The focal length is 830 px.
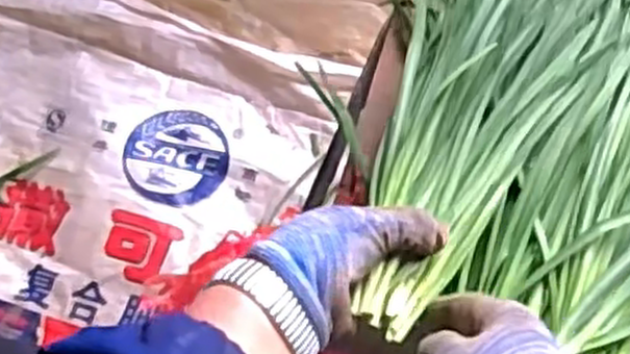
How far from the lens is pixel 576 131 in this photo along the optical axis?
0.60m

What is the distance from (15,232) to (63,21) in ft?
0.81

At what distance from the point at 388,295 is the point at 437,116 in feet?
0.47

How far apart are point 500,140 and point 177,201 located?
0.44m

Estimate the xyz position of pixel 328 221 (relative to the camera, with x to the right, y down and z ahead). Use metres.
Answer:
(0.008, 0.025, 0.483)

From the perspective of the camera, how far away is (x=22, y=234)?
929 mm

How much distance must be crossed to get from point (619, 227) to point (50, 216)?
612mm

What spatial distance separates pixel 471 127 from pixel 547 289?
0.12 metres

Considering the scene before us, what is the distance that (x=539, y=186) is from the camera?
575mm

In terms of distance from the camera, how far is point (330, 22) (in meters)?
0.99

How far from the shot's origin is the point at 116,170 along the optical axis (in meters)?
0.92

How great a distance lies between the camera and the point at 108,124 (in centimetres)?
94.0

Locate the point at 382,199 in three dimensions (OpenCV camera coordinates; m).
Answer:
(0.044, 0.014, 0.533)

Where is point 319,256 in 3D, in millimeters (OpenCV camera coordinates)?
(3, 43, 466)

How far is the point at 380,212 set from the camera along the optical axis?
0.49m

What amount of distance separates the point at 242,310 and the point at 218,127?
21.03 inches

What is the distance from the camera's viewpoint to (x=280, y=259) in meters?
0.46

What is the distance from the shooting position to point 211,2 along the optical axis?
1011 mm
